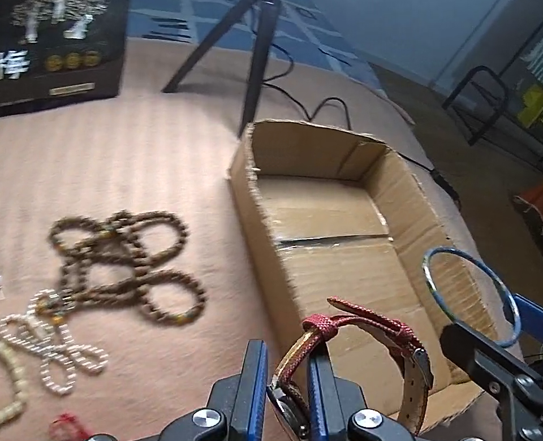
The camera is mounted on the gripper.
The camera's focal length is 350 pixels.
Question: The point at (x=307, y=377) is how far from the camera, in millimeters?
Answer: 101 millimeters

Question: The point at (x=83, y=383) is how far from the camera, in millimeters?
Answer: 174 millimeters

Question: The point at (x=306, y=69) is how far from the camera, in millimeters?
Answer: 547 millimeters

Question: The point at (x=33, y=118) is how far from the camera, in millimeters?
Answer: 286 millimeters

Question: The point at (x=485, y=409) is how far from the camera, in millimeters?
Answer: 263 millimeters

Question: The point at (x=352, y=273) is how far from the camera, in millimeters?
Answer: 299 millimeters

